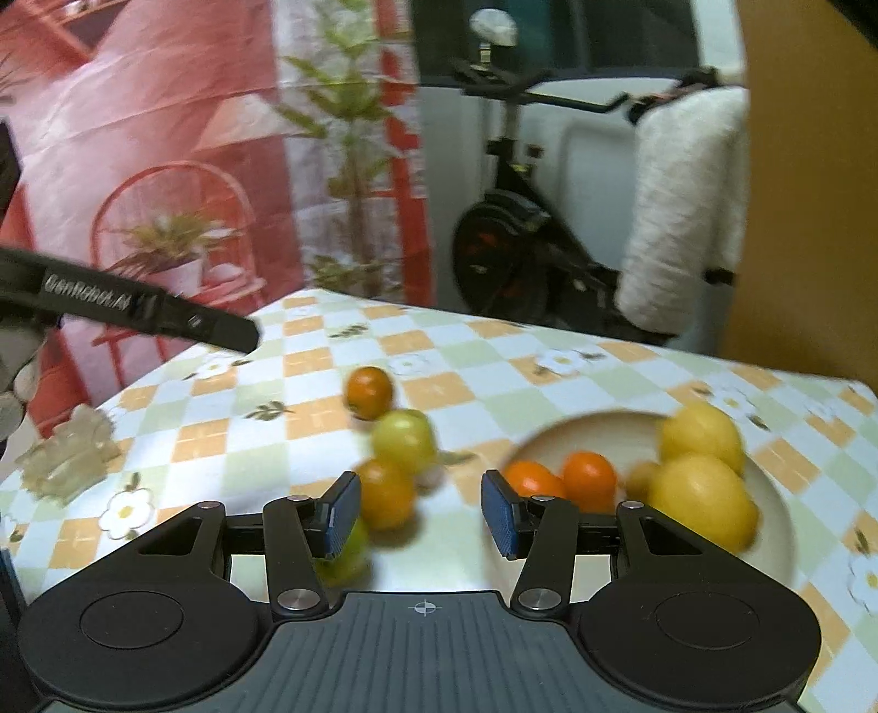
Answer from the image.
Since the green fruit at pixel (404, 439) won't move, the beige plate at pixel (623, 436) must go to the left in the image to meet it.
Taking the lemon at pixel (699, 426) as reference, the green fruit at pixel (404, 439) appears on the left side in the photo.
